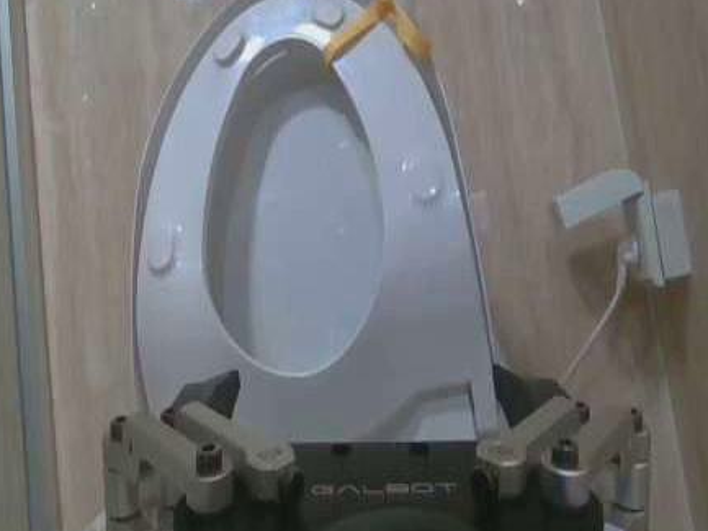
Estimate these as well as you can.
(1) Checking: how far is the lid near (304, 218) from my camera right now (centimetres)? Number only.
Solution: 63.9
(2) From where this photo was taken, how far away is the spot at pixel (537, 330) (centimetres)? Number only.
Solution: 81.4
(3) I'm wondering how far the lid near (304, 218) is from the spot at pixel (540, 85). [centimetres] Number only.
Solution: 44.6
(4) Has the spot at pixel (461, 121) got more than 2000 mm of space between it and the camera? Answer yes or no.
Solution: No
